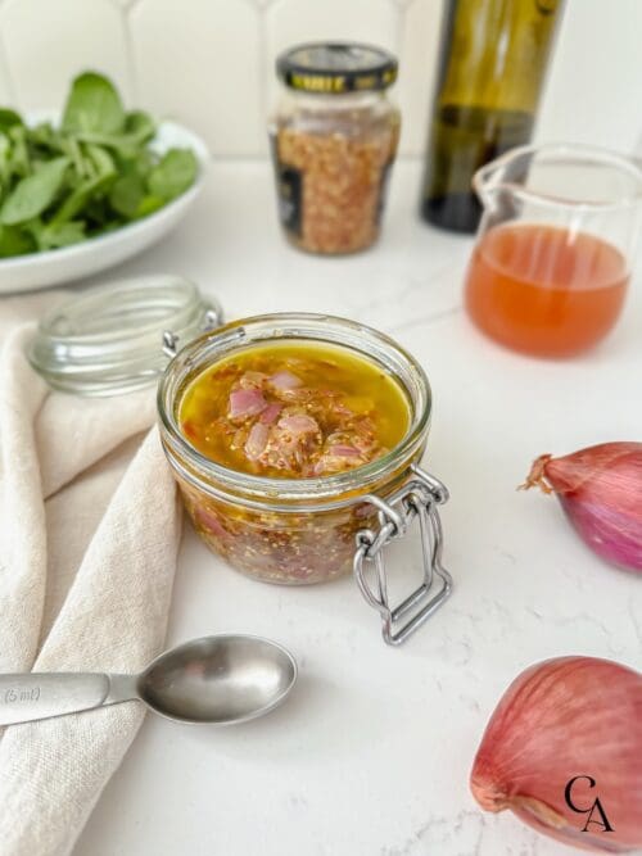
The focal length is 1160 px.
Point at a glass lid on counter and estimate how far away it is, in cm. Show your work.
Position in the image: (117, 333)
Edges: (32, 366), (212, 299)
Size in pixels = sqrt((212 - 32)^2 + (366 - 299)^2) = 192 px
Physical size ≈ 8.1 cm
Depth = focal length * physical size / size in pixels = 1160 * 8.1 / 192 = 48.9 cm
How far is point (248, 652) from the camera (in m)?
0.393
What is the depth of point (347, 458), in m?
0.399
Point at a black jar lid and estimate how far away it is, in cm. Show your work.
Position in the image: (337, 68)
Edges: (276, 67), (396, 68)
Size in pixels = sqrt((396 - 276)^2 + (68 - 67)^2) = 120 px
Physical size ≈ 5.7 cm
Depth = focal length * physical size / size in pixels = 1160 * 5.7 / 120 = 55.1 cm
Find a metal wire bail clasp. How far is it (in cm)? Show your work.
Position in the image: (430, 549)
Edges: (396, 644), (414, 466)
Size in pixels = sqrt((414 - 396)^2 + (644 - 466)^2) = 179 px
Physical size ≈ 6.2 cm
Depth = focal length * physical size / size in pixels = 1160 * 6.2 / 179 = 40.2 cm
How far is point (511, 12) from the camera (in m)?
0.565
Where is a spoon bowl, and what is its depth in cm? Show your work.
Position in the image: (218, 679)
Edges: (139, 689), (295, 670)
Size in pixels = sqrt((295 - 139)^2 + (689 - 670)^2) = 157 px
Physical size ≈ 5.3 cm
Depth = focal length * physical size / size in pixels = 1160 * 5.3 / 157 = 39.2 cm
